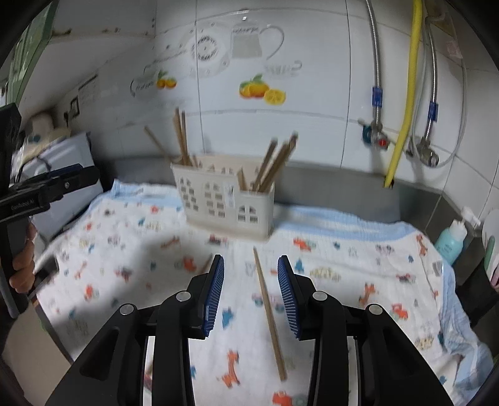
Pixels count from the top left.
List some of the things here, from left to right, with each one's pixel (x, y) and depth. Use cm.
- white plastic basket: [212, 197]; 34.1 cm
- wooden chopstick: [243, 185]; 37.2 cm
- wooden chopstick: [280, 362]; 18.7 cm
- wooden chopstick: [282, 153]; 21.2 cm
- metal valve: [372, 135]; 28.8 cm

